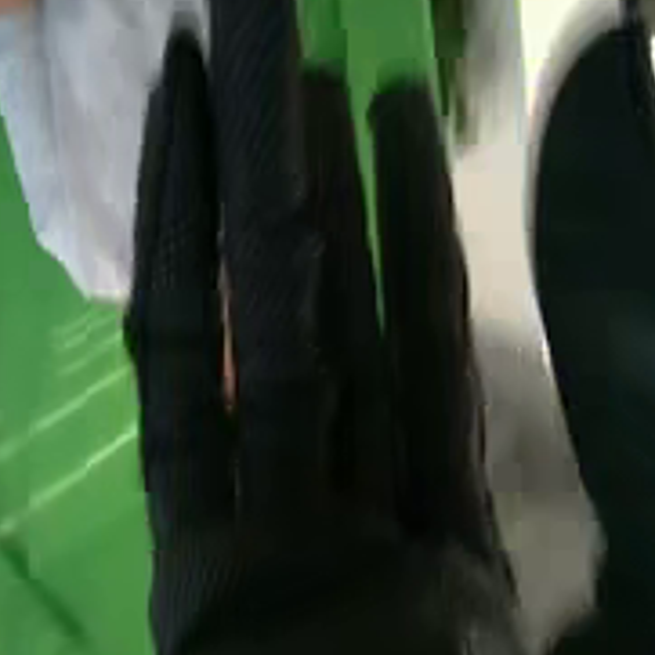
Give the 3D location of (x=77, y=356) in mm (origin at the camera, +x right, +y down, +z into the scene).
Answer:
(-622, 41, 1003)

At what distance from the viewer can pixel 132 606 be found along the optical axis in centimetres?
112.4

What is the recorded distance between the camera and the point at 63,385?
1.002 meters

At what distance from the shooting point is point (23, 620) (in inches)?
40.96

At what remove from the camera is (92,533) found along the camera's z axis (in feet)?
3.500

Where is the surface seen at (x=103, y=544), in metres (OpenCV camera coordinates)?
(-0.605, 0.329, 1.080)

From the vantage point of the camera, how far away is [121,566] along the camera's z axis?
1.102 meters

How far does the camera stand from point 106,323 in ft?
3.329

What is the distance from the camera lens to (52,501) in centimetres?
102.8

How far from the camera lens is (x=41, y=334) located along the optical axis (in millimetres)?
972

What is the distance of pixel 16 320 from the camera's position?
3.121ft
